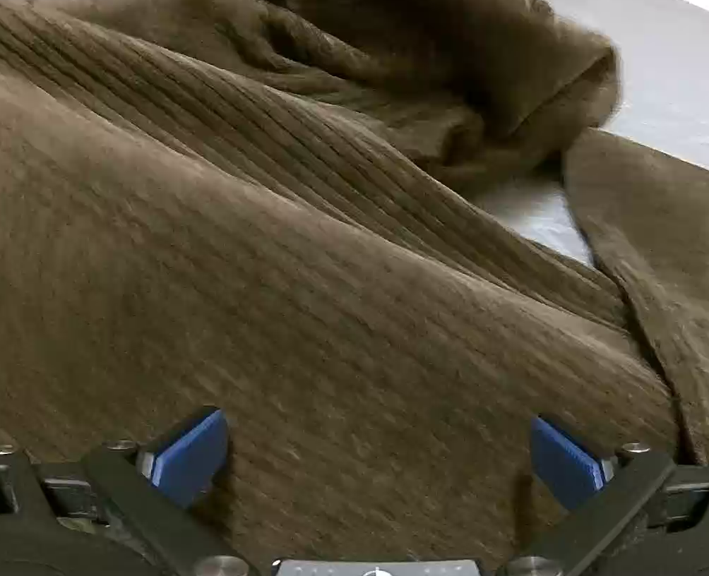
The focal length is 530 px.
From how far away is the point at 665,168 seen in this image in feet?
1.050

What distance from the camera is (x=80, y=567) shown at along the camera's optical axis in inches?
2.12

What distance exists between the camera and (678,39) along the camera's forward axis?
0.667m

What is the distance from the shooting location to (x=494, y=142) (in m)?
0.316

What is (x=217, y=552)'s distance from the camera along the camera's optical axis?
0.062 meters

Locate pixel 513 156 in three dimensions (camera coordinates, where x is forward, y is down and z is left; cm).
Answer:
(32.0, -8.5, -10.1)

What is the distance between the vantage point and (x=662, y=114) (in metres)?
0.447

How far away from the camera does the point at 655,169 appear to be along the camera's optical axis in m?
0.318

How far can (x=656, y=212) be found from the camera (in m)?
0.303

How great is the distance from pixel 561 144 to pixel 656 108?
219 mm

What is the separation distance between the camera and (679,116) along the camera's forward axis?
0.452 meters

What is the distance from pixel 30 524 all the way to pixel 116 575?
18mm

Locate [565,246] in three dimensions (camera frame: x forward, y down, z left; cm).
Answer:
(29.6, -2.5, -12.5)

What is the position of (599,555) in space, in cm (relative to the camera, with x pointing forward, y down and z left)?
(5.9, 3.6, -3.3)

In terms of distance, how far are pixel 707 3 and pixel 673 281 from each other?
113.3 cm
